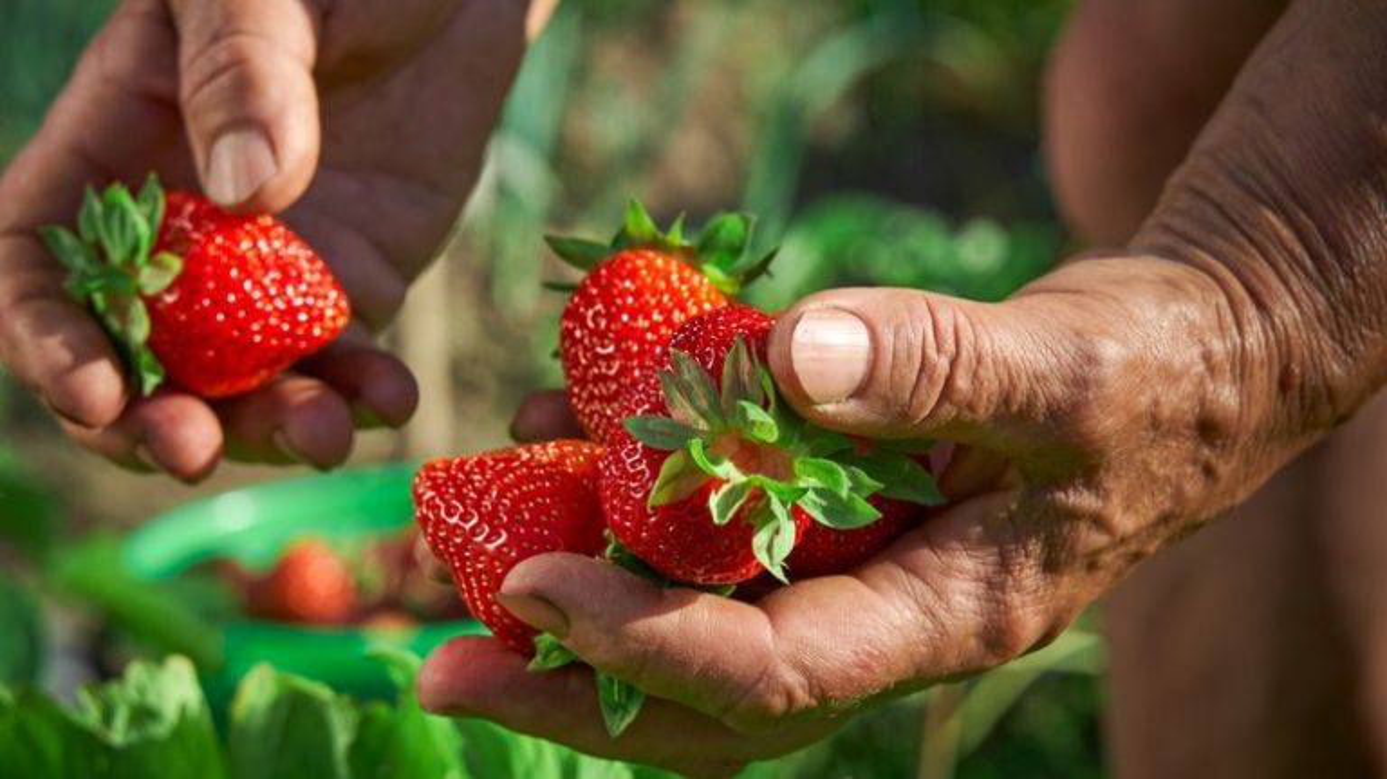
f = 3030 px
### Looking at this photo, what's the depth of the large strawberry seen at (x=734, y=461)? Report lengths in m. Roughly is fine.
0.48 metres.

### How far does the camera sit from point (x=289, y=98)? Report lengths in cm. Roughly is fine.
59 centimetres.

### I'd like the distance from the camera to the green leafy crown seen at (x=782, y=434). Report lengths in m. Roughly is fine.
0.48 metres.

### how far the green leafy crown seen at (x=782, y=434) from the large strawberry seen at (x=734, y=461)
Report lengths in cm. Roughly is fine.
1 centimetre.

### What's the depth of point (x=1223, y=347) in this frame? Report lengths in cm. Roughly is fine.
53 centimetres.

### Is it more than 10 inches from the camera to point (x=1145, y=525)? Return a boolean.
True

